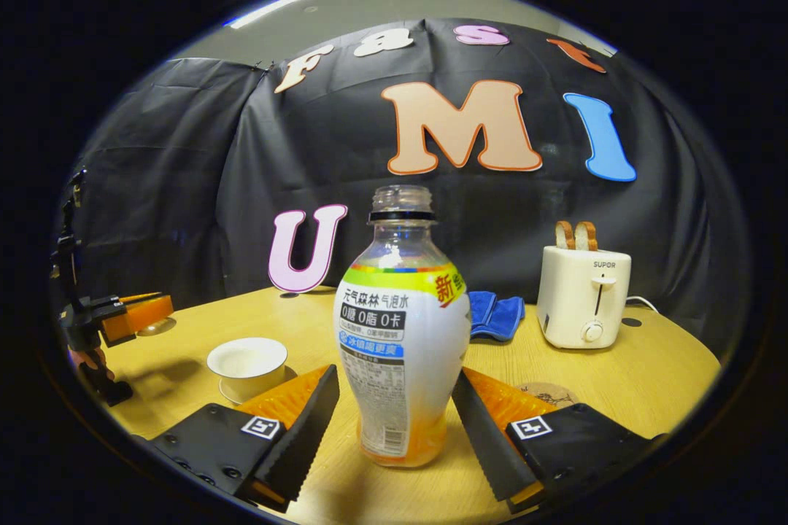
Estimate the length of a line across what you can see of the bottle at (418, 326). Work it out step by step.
Physical span ≈ 5.8 cm
Endpoints: (334, 326), (470, 326)
Span in pixels = 470 − 334 = 136 px
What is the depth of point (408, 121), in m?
0.498
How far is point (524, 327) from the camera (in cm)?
39.3
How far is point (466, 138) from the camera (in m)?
0.469
